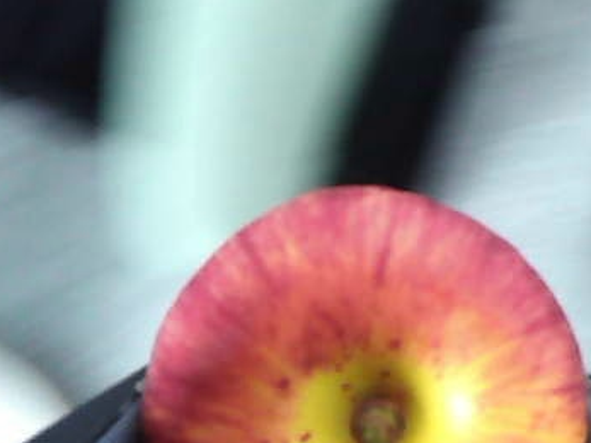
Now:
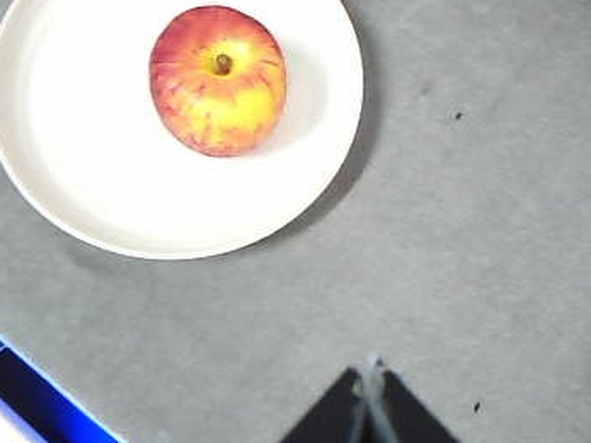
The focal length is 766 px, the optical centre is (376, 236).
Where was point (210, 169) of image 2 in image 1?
out of view
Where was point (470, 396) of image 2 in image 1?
out of view
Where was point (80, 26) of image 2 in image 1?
out of view
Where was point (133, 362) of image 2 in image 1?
out of view
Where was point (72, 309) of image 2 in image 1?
out of view
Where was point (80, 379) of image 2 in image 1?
out of view
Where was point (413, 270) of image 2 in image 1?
out of view
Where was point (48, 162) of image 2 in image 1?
out of view
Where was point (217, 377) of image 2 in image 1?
out of view
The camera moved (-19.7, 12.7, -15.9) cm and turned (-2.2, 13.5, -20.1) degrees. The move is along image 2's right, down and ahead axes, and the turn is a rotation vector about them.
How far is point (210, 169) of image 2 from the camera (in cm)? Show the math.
In image 1: out of view, so can't triangulate
Depth by eye ≈ 42.7 cm
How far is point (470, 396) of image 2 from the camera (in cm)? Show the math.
In image 1: out of view, so can't triangulate
Depth by eye ≈ 40.9 cm
